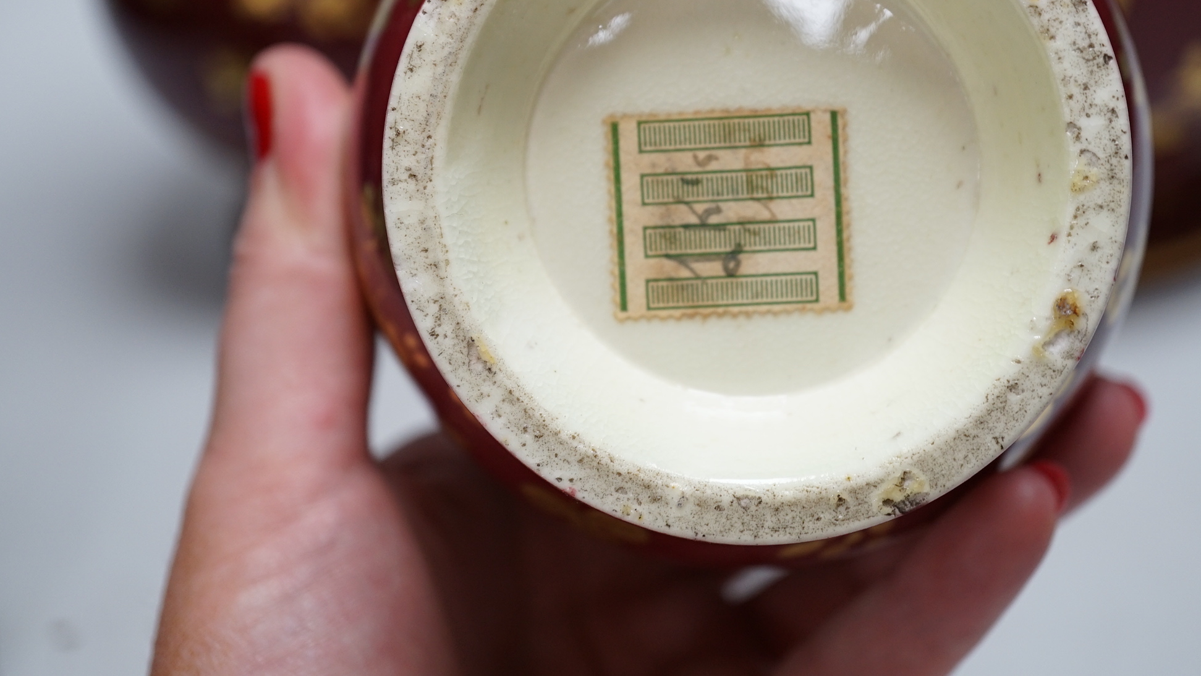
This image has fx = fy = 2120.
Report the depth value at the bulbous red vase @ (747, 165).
11.4 inches.

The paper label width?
1.3 inches.

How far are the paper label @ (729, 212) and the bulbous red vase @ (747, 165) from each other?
0.3 inches.

